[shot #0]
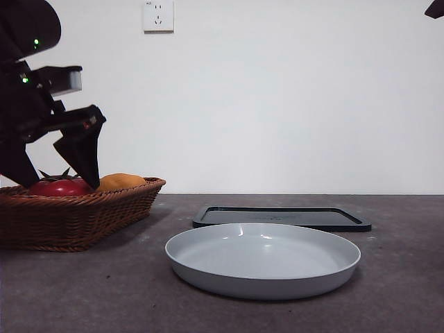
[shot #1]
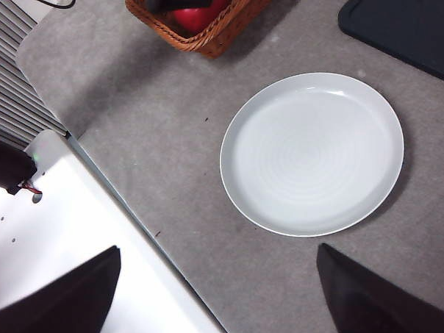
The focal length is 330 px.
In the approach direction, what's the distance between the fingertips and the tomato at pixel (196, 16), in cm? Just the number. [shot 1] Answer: 38.3
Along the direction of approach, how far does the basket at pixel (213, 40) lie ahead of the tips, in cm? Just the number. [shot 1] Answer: 35.0
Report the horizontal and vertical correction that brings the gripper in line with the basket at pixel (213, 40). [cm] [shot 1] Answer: left 0.7 / up 8.0
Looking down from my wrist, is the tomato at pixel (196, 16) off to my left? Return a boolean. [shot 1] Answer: True
